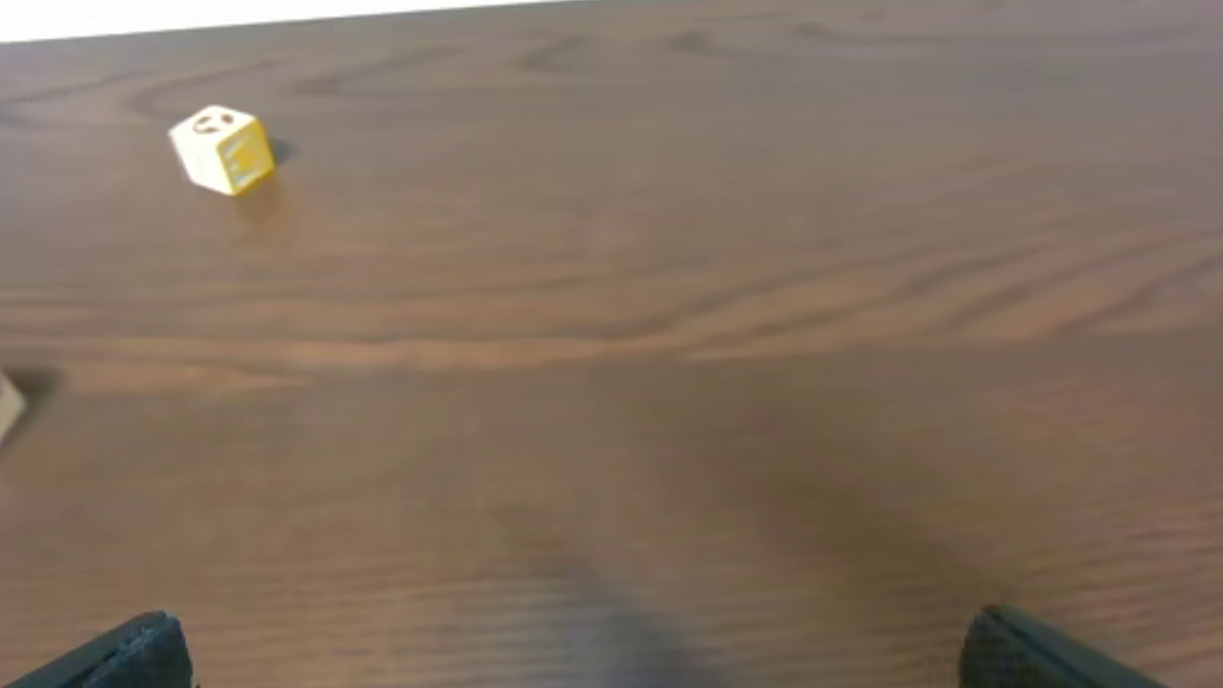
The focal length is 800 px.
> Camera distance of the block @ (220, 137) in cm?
37.4
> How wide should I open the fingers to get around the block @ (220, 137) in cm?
4.1
